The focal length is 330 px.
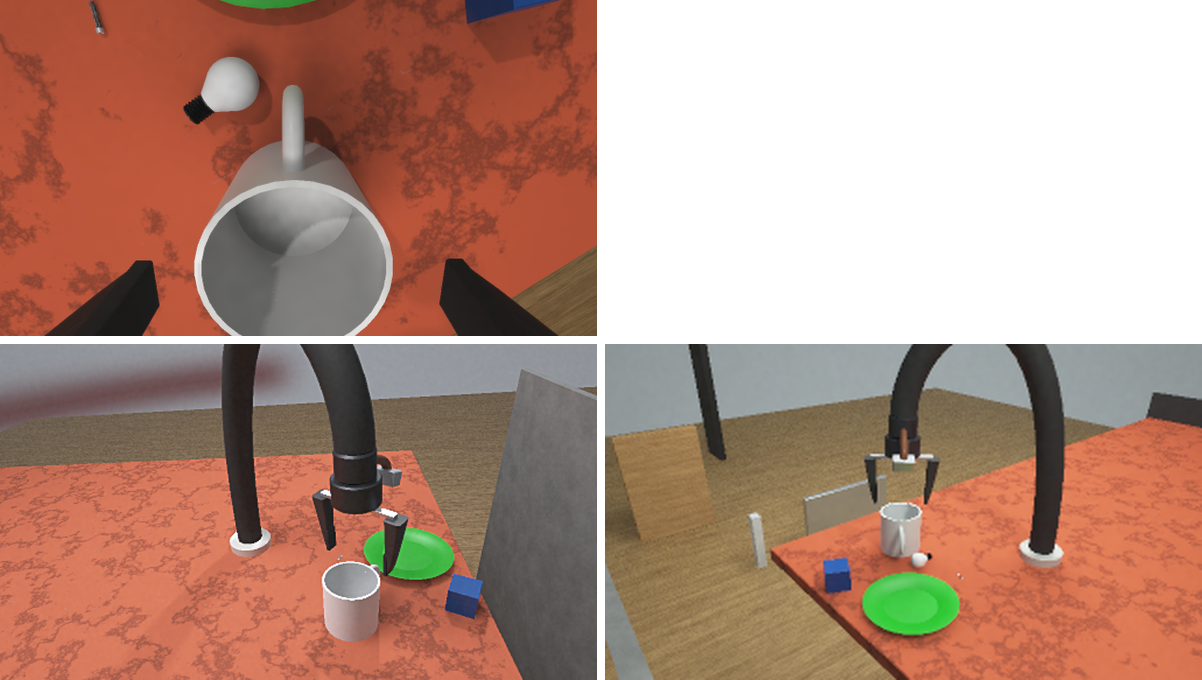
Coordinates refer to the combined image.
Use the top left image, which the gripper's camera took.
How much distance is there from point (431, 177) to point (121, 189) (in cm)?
21.5

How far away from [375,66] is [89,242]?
23.4 cm

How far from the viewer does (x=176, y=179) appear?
0.225 m

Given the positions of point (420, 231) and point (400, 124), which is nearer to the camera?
point (400, 124)

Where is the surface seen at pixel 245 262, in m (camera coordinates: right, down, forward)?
(-0.033, 0.059, 0.204)

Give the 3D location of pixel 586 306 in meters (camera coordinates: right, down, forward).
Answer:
(1.068, 0.514, 1.212)

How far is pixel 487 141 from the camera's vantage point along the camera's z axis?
0.725 feet

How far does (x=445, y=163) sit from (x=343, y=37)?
0.358 feet

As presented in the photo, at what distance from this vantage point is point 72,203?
228 millimetres

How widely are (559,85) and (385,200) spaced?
133 mm

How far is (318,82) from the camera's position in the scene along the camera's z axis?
209mm

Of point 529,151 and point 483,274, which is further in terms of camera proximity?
point 483,274

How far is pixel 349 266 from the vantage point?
195 millimetres

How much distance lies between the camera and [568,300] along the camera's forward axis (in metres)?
1.204

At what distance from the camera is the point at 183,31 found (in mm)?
199

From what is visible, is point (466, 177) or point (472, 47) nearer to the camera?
point (472, 47)

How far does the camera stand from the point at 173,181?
0.225m
